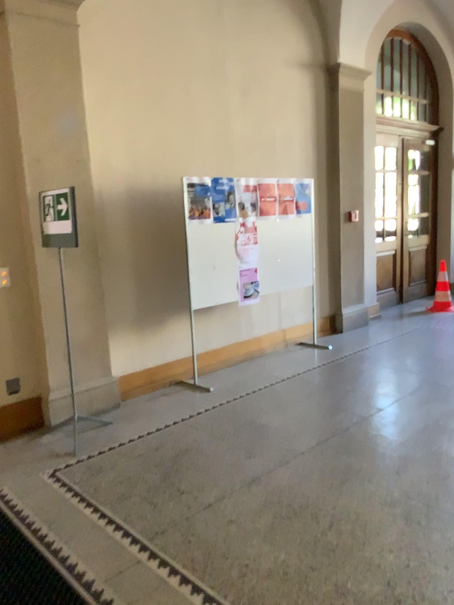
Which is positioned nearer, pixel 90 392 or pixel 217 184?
pixel 90 392

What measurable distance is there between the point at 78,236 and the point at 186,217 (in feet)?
3.39

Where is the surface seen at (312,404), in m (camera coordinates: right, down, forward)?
(0.70, 0.88, 4.07)

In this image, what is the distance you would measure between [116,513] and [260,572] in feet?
2.91

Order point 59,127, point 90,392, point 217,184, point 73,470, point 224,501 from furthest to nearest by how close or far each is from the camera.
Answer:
point 217,184, point 90,392, point 59,127, point 73,470, point 224,501

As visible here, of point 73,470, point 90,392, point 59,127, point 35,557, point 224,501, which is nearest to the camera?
point 35,557

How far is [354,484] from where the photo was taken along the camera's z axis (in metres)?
2.85

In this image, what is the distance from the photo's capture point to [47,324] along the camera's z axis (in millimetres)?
3850

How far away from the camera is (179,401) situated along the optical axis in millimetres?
4273

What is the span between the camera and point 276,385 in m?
4.54

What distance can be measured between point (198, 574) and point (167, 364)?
2.67 metres

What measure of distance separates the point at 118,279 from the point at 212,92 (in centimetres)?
206

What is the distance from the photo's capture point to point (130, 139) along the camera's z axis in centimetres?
432

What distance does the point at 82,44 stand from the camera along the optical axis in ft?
13.0

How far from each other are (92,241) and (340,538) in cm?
283

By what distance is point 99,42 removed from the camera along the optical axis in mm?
4047

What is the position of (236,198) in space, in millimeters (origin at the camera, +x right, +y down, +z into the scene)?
(101, -945, 4855)

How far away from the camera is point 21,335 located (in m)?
3.84

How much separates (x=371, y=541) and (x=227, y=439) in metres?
1.35

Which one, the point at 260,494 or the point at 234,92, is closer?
the point at 260,494

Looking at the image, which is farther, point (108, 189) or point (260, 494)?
point (108, 189)

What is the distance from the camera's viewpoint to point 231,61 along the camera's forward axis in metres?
4.94

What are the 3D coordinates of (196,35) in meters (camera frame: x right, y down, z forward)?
(-0.28, -2.44, 4.69)
